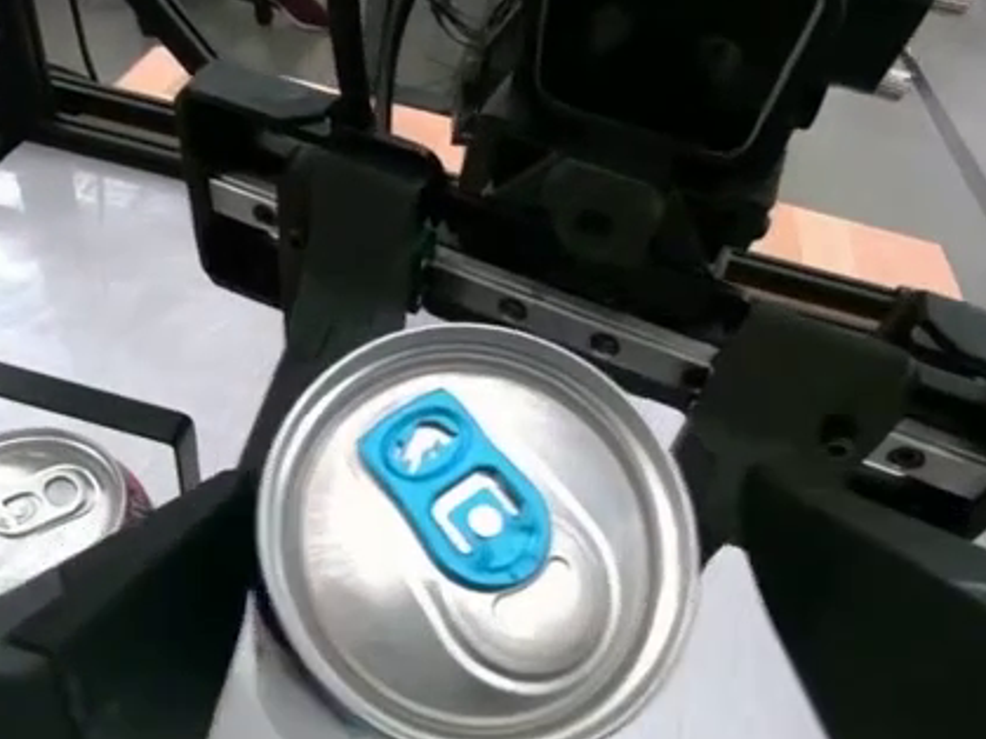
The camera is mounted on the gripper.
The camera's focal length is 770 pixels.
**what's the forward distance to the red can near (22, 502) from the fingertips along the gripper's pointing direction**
8.2 centimeters.

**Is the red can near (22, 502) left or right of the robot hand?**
Left.

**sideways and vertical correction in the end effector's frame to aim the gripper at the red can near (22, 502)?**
Left: 11.4 centimeters and down: 4.4 centimeters.

